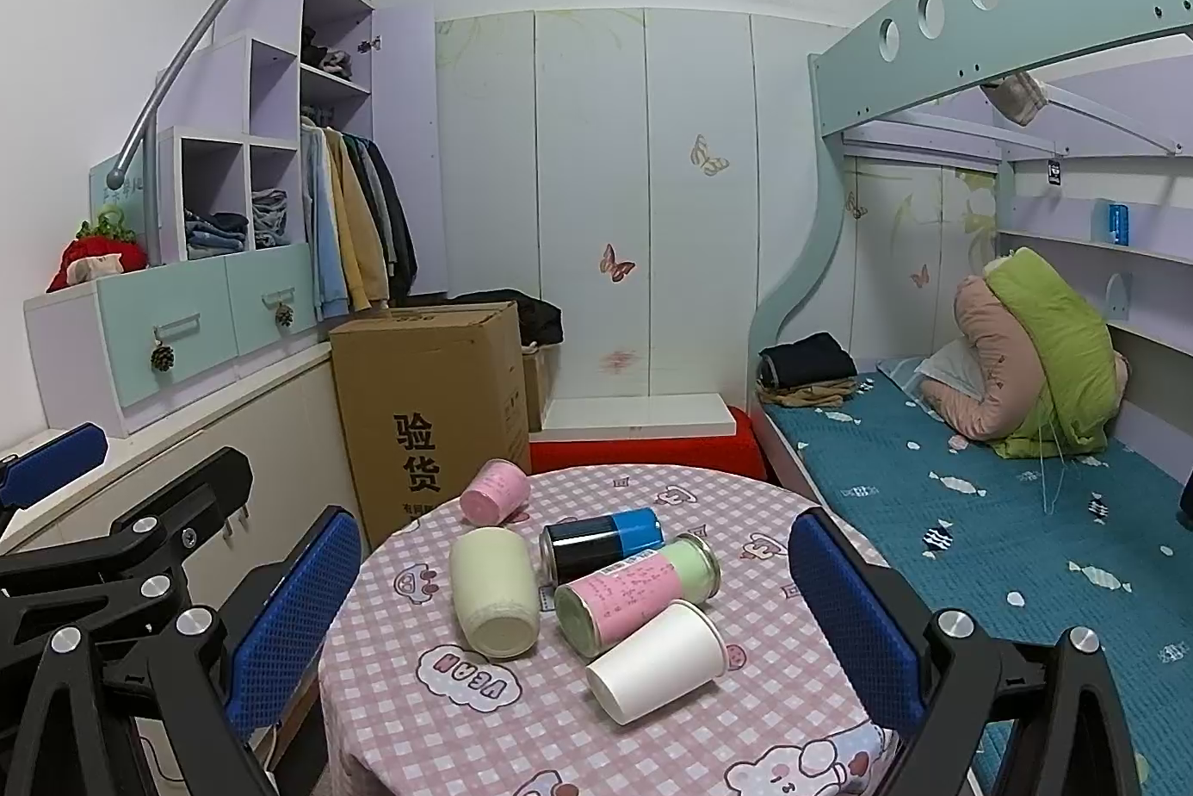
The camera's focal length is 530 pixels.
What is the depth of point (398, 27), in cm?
158.3
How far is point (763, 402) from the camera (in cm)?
170.1
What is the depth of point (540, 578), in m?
0.502
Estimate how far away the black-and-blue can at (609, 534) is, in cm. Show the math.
True size ≈ 11.5 cm
Edge pixels: (541, 560), (657, 517)
Size in pixels = √((657 − 541)² + (560 − 517)²) = 124 px
Distance from the camera = focal length × true size / size in pixels = 530 × 11.5 / 124 = 49.2 cm
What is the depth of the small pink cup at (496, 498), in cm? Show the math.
True size ≈ 6.3 cm
Edge pixels: (473, 479), (515, 513)
Size in pixels = √((515 − 473)² + (513 − 479)²) = 54 px
Distance from the camera = focal length × true size / size in pixels = 530 × 6.3 / 54 = 61.8 cm
